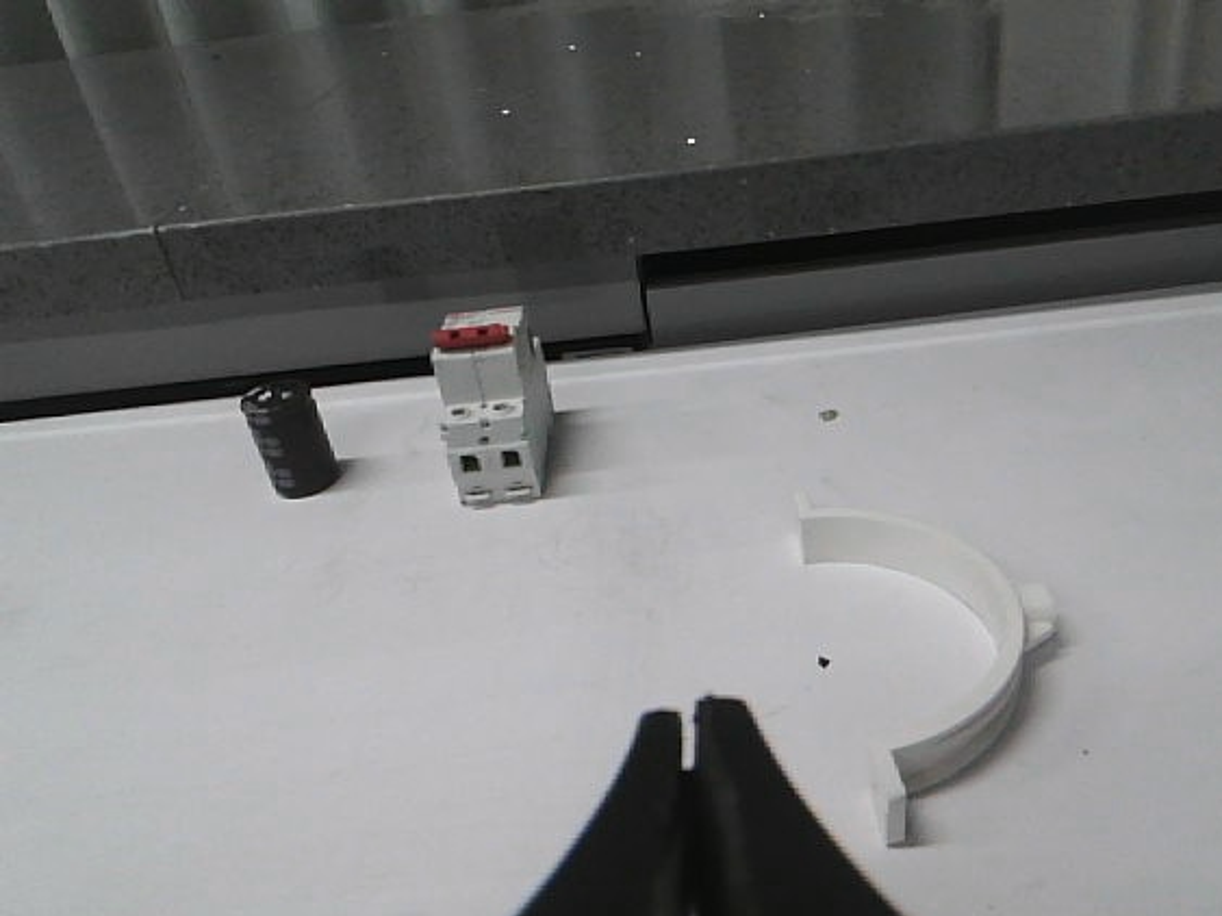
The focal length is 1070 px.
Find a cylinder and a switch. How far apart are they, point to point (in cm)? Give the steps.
Cylinder: pixel (287, 441), depth ≈ 47.1 cm
Switch: pixel (491, 409), depth ≈ 44.7 cm
Gap in the image plane ≈ 9.4 cm
Depth gap = 47.1 − 44.7 = 2.4 cm
Total distance = √(gap in the image plane² + depth gap²) = √(9.4² + 2.4²) = 9.7 cm
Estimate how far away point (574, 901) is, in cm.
7.7
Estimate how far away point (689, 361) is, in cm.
56.1
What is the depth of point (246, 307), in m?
0.56
